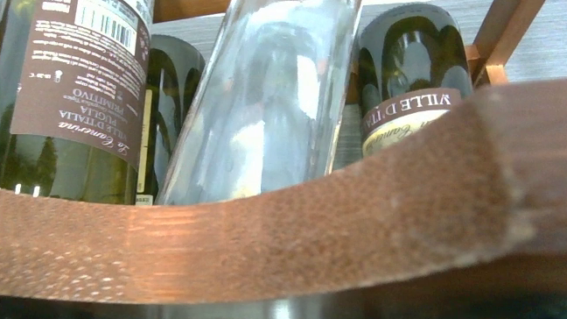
**If the dark labelled bottle located at (167,118) were mistakenly moved to exactly where the scalloped rail located at (455,228) is, would it shift to the left or right?**
right

**Were the photo reflected across its vertical midline, where would the scalloped rail located at (455,228) end up, left or right?**
left

**If an editor dragged the two together until they overlapped, respecting occlusion by depth, which of the scalloped rail located at (455,228) or the dark labelled bottle located at (167,118) would get covered?**
the dark labelled bottle

**Scrolling through this picture from its upper end, which of the dark labelled bottle located at (167,118) or the scalloped rail located at (455,228) do you come across first?**
the dark labelled bottle

**Which of the dark labelled bottle located at (167,118) or the scalloped rail located at (455,228) survives longer if the picture is cropped downward from its top?**
the scalloped rail

